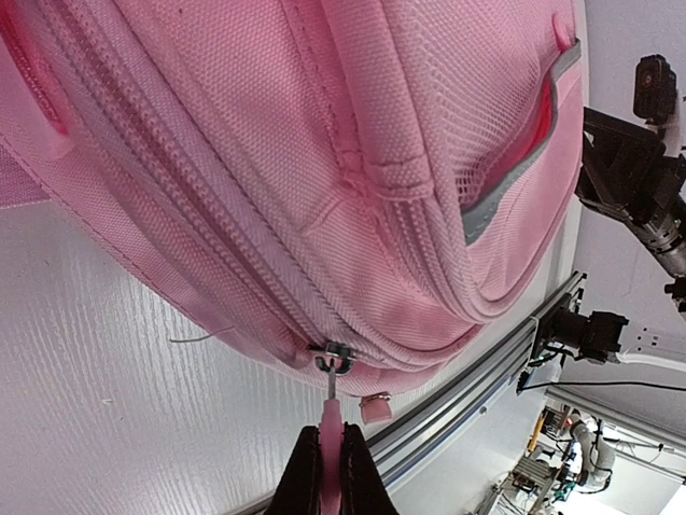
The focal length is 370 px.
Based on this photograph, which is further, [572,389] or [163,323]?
[572,389]

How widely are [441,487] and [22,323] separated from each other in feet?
1.778

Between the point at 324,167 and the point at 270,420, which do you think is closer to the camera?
the point at 324,167

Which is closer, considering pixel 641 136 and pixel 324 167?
pixel 324 167

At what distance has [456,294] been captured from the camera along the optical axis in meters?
0.116

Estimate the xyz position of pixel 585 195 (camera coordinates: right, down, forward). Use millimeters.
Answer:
(204, -51, 260)

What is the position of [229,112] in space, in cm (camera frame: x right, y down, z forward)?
(-2.4, -3.0, 7.1)

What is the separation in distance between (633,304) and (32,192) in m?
0.925

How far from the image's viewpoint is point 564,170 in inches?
6.88

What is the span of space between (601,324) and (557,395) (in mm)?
357

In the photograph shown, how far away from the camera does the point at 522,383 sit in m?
0.574

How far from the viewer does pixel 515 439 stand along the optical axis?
713 mm

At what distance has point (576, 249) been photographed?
2.300 feet

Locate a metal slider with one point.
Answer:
(337, 352)

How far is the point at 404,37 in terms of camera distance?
0.064 meters

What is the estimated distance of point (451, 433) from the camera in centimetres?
39.1

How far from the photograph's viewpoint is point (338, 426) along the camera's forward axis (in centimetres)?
8.8

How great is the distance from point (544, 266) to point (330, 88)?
557mm
